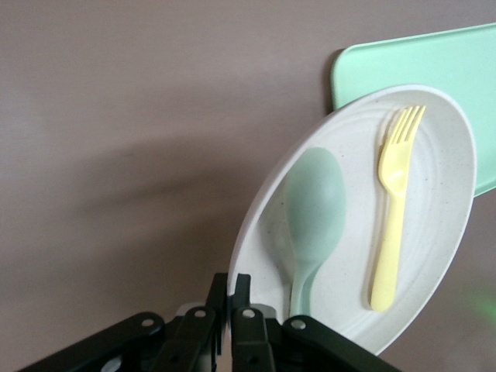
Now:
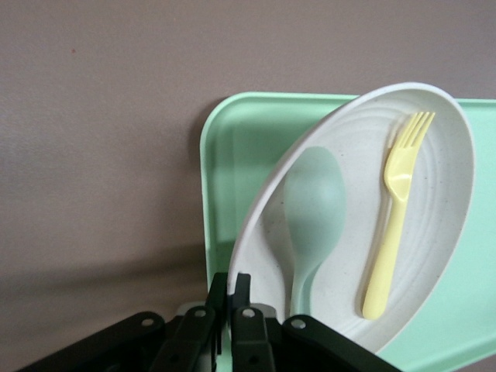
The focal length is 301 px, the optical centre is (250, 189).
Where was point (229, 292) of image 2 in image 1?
on the gripper
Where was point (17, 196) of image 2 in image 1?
[254, 117]
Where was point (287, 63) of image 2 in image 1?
[365, 25]
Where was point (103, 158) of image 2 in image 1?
[286, 92]
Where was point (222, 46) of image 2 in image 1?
[334, 21]
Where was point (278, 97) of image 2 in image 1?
[365, 46]
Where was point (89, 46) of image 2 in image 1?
[277, 33]
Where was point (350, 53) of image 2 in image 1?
[396, 12]
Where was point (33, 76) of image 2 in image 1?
[256, 53]
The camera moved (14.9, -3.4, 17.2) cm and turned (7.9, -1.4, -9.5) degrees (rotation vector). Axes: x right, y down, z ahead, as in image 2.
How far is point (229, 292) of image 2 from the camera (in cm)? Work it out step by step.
Match in image 1: it moves with the camera, so can't triangulate
Estimated depth: about 13.9 cm
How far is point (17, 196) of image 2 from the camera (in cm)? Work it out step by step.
Match in image 1: (254, 117)
Lens distortion: small
Without the rotation = (254, 117) rotated by (-7.9, 1.4, 9.5) degrees = (269, 162)
Disparity in x = 269 - 17 = 252 px
Pixels from centre = 269 - 250 = 19 px
Depth = (focal length * move right - pixels from centre * move ahead) / disparity = (301 * 14.9 - 19 * 17.2) / 252 = (4484.9 - 326.8) / 252 = 4158.1 / 252 = 16.5 cm
